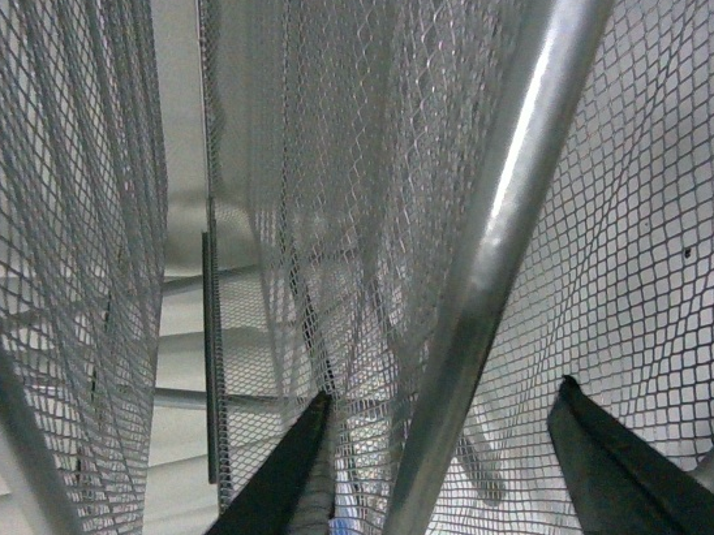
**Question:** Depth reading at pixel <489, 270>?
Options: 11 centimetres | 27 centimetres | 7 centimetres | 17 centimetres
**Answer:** 7 centimetres

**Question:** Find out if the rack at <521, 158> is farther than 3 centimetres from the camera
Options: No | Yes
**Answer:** Yes

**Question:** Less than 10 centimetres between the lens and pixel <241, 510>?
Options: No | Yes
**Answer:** Yes

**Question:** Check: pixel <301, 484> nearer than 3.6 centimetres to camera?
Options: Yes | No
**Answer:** No

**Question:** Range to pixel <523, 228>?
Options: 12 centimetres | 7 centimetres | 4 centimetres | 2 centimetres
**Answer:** 7 centimetres

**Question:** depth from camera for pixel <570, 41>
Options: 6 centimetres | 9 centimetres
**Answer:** 6 centimetres

